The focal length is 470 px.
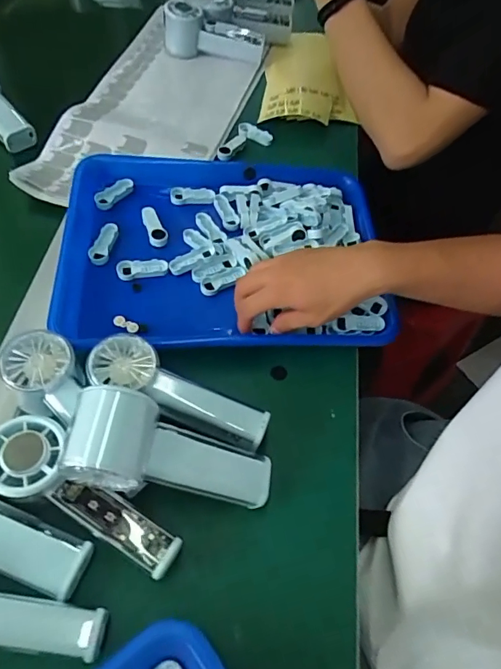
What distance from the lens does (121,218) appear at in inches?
20.71

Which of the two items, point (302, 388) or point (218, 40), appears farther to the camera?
point (218, 40)

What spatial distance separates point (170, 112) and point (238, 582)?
23.78 inches

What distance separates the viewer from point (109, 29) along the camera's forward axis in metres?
0.978

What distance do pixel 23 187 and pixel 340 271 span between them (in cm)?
37.4

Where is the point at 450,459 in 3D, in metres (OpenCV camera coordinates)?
(0.160, 0.100, 0.378)

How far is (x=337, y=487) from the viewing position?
0.405 m

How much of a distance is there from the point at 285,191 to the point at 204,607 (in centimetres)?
43.6

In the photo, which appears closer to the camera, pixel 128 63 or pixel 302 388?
pixel 302 388

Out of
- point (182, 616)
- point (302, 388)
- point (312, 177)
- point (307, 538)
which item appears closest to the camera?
point (182, 616)

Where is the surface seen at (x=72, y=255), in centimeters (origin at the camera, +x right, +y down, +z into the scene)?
(-18.0, -8.0, 47.9)

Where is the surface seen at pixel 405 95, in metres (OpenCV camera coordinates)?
(0.170, -0.261, 0.515)

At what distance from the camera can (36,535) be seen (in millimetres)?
335

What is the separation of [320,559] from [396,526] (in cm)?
8.1

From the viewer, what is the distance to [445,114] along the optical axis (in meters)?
0.501

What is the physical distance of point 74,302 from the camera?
0.448 meters

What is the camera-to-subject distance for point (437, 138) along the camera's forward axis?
0.514m

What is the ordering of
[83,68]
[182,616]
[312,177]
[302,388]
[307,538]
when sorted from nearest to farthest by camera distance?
1. [182,616]
2. [307,538]
3. [302,388]
4. [312,177]
5. [83,68]

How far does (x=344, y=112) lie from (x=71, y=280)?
0.478 m

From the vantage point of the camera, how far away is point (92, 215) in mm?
512

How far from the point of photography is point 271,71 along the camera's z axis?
0.748 m

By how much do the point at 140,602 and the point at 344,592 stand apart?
0.155 metres
